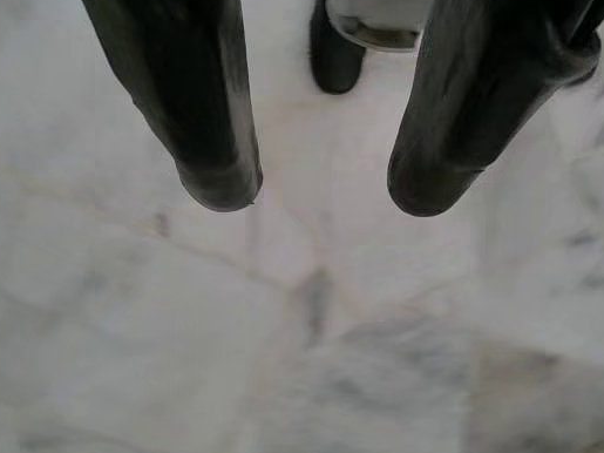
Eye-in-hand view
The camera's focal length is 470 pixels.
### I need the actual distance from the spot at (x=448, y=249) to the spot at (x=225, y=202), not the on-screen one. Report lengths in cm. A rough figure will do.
60 centimetres or so.

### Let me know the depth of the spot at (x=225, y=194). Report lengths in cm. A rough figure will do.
I'd say 9 centimetres.

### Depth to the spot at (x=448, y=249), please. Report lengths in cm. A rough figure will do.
That's 65 centimetres.

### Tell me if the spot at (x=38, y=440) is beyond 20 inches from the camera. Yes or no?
yes

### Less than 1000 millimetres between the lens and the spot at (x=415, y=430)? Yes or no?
yes

